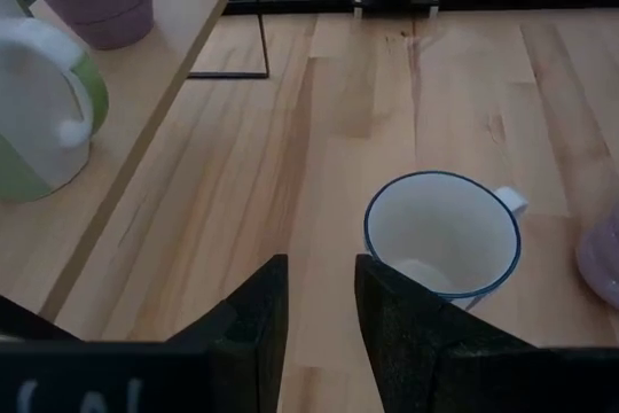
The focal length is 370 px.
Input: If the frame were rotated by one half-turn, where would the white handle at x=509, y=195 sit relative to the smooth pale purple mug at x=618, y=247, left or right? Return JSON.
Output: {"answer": "right"}
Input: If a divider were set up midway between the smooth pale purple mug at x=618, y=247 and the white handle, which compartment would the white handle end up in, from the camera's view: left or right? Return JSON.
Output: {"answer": "left"}
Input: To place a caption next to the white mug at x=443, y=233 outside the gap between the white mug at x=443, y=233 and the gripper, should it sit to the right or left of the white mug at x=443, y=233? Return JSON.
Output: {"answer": "right"}
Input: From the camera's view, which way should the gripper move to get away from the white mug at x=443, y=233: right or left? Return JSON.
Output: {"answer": "left"}
